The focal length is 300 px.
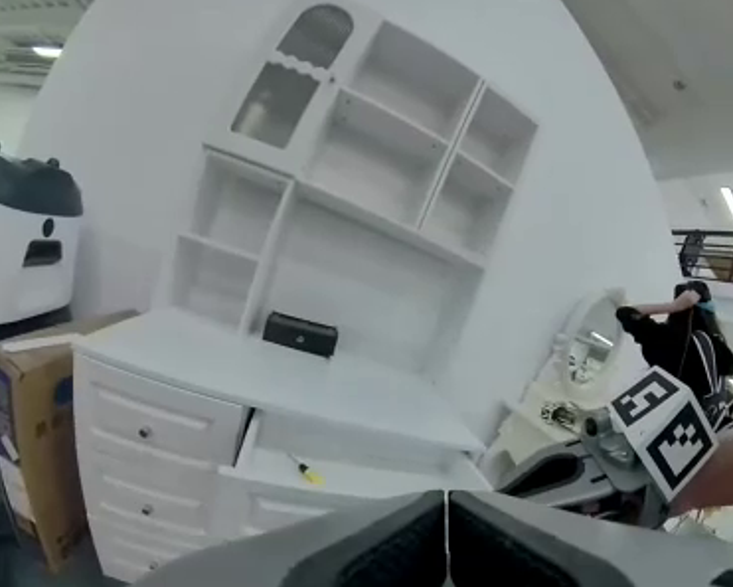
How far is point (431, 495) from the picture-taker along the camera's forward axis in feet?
0.290

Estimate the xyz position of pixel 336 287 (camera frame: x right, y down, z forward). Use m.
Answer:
(-0.107, -0.022, 1.111)

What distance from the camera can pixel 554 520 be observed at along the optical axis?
0.059 meters

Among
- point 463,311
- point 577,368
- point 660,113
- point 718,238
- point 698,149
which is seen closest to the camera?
point 463,311

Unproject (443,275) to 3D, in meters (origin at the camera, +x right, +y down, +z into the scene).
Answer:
(0.297, -0.075, 1.152)

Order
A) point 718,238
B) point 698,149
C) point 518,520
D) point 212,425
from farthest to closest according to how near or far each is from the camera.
point 698,149 > point 718,238 > point 212,425 > point 518,520

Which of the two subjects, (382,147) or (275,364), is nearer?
(275,364)

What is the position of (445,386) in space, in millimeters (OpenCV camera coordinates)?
(277, 334, 1010)

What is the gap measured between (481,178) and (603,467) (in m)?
0.995

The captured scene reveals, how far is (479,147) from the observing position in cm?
111.2

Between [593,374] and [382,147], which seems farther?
[593,374]

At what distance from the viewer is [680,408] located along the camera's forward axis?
12.1 centimetres

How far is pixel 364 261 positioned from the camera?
1112 mm

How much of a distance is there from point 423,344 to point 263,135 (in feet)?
2.983

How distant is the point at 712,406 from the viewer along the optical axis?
1.657 ft

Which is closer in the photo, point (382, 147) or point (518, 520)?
point (518, 520)

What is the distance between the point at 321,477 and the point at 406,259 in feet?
2.616

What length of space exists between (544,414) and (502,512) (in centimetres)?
131.6

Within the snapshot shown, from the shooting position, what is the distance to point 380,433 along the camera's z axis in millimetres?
616

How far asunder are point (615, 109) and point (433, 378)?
5.808 feet

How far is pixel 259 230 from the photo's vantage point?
1.065 meters

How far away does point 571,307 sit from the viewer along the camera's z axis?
1.255 metres

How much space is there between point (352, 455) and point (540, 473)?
518 mm
